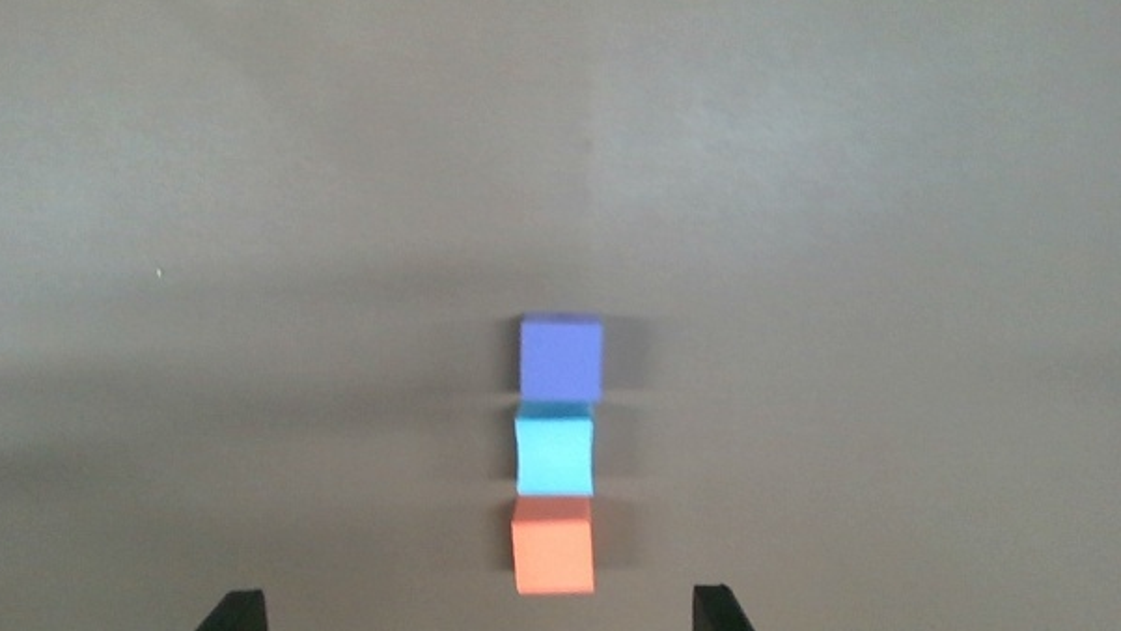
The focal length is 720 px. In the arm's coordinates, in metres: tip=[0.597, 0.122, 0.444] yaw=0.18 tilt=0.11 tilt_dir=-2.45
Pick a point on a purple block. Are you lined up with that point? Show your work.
Purple block: pixel (558, 342)
Going straight down, the gripper lands at: (560, 326)
Gap right in the picture ≈ -0.001 m
Gap up in the picture ≈ -0.012 m
Picture right, in the arm's axes = (cos(yaw), sin(yaw)) = (cos(0.18), sin(0.18)) = (0.984, 0.179)
Picture up, in the arm's axes = (-sin(yaw), cos(yaw)) = (-0.179, 0.984)
Move = gap right × picture right + gap up × picture up = -0.001 × (0.984, 0.179) + (-0.012) × (-0.179, 0.984) = (0.001, -0.012) m
Target = tip + move = (0.597, 0.122) + (0.001, -0.012) = (0.598, 0.110) m
Length of the move = √(0.001² + (-0.012)²) = 0.012 m
Lined up (within 0.02 m)? 0.012 < 0.02, so yes
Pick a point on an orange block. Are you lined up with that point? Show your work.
Orange block: pixel (551, 527)
Going straight down, the gripper lands at: (560, 326)
Gap right in the picture ≈ -0.008 m
Gap up in the picture ≈ -0.164 m
Picture right, in the arm's axes = (cos(yaw), sin(yaw)) = (cos(0.18), sin(0.18)) = (0.984, 0.179)
Picture up, in the arm's axes = (-sin(yaw), cos(yaw)) = (-0.179, 0.984)
Move = gap right × picture right + gap up × picture up = -0.008 × (0.984, 0.179) + (-0.164) × (-0.179, 0.984) = (0.021, -0.163) m
Target = tip + move = (0.597, 0.122) + (0.021, -0.163) = (0.618, -0.041) m
Length of the move = √(0.021² + (-0.163)²) = 0.164 m
Lined up (within 0.02 m)? 0.164 ≥ 0.02, so no
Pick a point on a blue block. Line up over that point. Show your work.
Blue block: pixel (554, 434)
Going straight down, the gripper lands at: (560, 326)
Gap right in the picture ≈ -0.005 m
Gap up in the picture ≈ -0.088 m
Picture right, in the arm's axes = (cos(yaw), sin(yaw)) = (cos(0.18), sin(0.18)) = (0.984, 0.179)
Picture up, in the arm's axes = (-sin(yaw), cos(yaw)) = (-0.179, 0.984)
Move = gap right × picture right + gap up × picture up = -0.005 × (0.984, 0.179) + (-0.088) × (-0.179, 0.984) = (0.011, -0.087) m
Target = tip + move = (0.597, 0.122) + (0.011, -0.087) = (0.608, 0.035) m
Length of the move = √(0.011² + (-0.087)²) = 0.088 m
Lined up already (within 0.02 m)? 0.088 ≥ 0.02, so no
